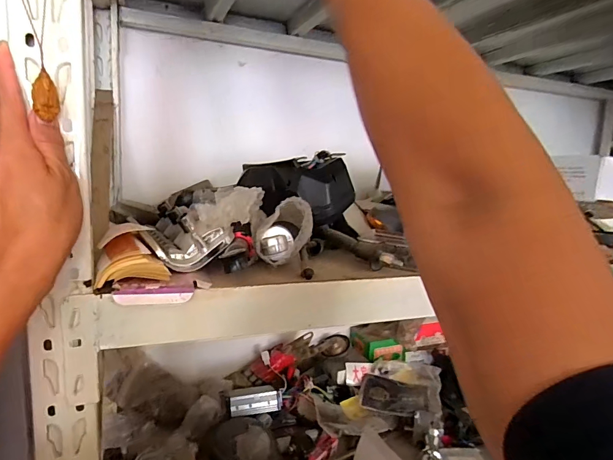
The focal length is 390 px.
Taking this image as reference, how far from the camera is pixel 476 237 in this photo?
0.669ft

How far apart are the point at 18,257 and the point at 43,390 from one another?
14.1 cm

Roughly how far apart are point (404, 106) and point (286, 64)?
26.20 inches

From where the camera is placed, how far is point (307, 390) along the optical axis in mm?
838

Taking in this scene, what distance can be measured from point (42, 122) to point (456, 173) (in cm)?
28.8

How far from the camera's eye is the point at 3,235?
0.828 ft

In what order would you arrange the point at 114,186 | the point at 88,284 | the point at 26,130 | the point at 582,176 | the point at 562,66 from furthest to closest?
the point at 562,66 → the point at 114,186 → the point at 582,176 → the point at 88,284 → the point at 26,130

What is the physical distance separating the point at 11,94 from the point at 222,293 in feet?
0.750

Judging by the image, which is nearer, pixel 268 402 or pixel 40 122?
pixel 40 122

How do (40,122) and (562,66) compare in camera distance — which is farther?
(562,66)

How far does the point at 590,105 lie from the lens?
123.6 cm

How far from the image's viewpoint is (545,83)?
1.214 meters

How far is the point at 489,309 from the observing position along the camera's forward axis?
186 mm

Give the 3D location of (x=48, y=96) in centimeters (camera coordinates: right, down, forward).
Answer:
(-18.6, -9.6, 27.0)

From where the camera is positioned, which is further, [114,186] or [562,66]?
[562,66]

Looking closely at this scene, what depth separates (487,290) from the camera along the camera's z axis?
0.191 meters

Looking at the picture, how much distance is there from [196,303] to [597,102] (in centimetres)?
140.7

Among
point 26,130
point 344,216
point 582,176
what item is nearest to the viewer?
point 26,130

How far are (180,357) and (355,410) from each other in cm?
41.4

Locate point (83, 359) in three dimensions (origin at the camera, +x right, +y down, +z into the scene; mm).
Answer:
(-193, 112, 326)

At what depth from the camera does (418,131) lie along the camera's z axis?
23.4 centimetres

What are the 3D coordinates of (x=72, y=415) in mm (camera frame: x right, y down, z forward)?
(-205, 162, 328)

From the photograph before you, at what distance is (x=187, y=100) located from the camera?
829 mm
